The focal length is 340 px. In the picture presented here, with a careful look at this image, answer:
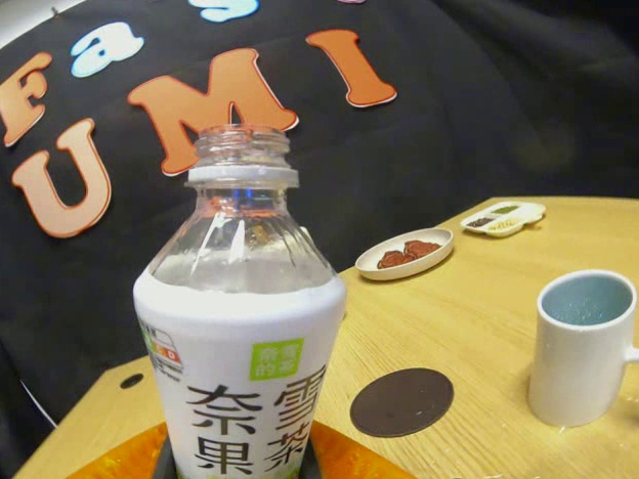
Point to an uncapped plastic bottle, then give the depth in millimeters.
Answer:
[239, 362], 68 millimeters

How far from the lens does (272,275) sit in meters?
0.075

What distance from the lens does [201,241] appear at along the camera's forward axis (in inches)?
3.06

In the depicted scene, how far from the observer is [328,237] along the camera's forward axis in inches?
30.29

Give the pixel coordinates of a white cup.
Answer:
(584, 352)

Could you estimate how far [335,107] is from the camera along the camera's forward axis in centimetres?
77.4

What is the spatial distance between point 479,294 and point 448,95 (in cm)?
75.8

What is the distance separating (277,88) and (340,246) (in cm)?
46.0

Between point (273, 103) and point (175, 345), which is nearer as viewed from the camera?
point (175, 345)

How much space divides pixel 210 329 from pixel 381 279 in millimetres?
493

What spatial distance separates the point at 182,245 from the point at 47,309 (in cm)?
86.7

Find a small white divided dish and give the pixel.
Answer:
(504,218)

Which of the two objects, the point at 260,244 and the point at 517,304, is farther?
the point at 517,304

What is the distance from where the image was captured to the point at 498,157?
896mm

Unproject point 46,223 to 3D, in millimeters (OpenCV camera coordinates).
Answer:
(-655, -72, 625)

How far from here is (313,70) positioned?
0.762m

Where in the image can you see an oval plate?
[405,254]

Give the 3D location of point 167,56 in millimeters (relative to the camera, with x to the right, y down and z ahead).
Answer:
(-341, -559, 677)

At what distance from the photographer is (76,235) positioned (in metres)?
0.646

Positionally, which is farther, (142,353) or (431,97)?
(431,97)

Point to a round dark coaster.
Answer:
(400, 402)

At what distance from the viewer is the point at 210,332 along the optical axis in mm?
65
